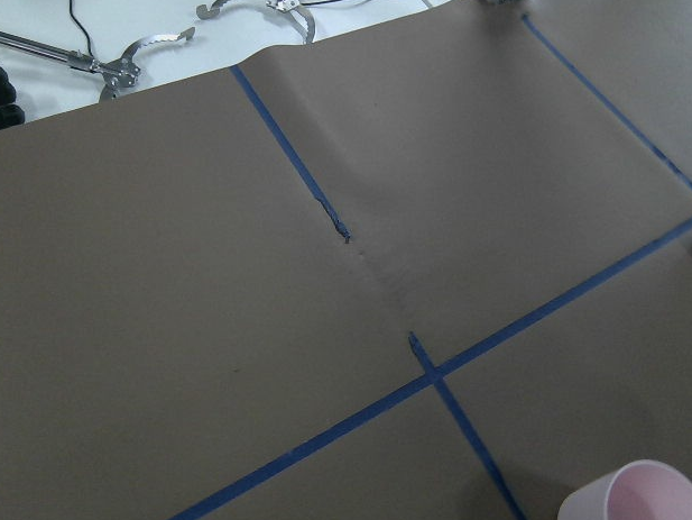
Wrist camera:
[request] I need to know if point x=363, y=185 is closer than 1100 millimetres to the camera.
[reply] yes
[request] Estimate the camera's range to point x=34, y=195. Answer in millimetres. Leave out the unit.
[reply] 469
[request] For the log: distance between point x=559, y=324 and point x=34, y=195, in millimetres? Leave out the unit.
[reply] 493
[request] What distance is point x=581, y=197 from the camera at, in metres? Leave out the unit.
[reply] 0.564
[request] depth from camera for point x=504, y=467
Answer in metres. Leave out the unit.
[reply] 0.412
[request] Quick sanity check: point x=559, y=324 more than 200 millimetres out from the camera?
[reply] yes
